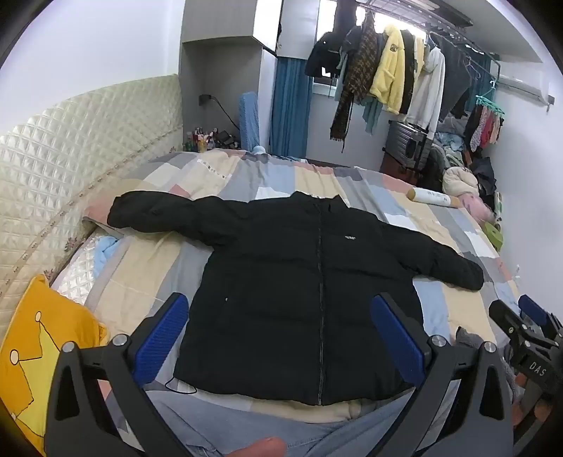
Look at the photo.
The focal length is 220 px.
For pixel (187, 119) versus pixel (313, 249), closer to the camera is pixel (313, 249).
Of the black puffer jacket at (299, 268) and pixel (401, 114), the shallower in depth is the black puffer jacket at (299, 268).
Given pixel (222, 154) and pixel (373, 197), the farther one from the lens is pixel (222, 154).
